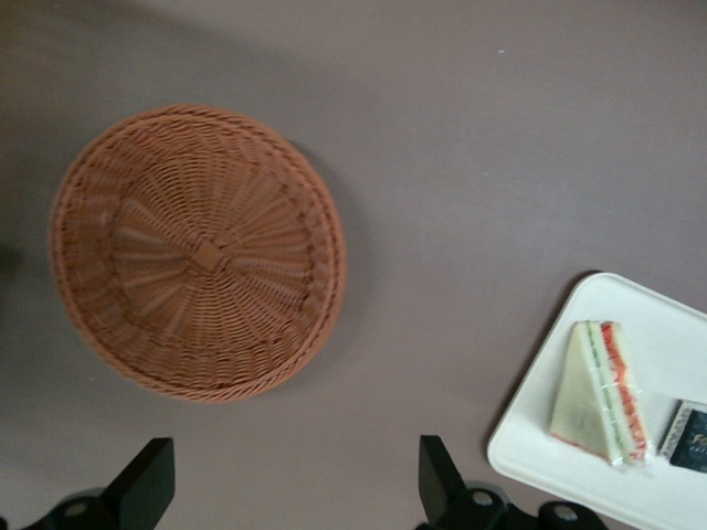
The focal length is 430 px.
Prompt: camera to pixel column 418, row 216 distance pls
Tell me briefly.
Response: Close to 45.8 cm.

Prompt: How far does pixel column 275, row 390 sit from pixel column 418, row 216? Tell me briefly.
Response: About 25.6 cm.

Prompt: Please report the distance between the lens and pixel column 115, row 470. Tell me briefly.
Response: Depth: 52.1 cm.

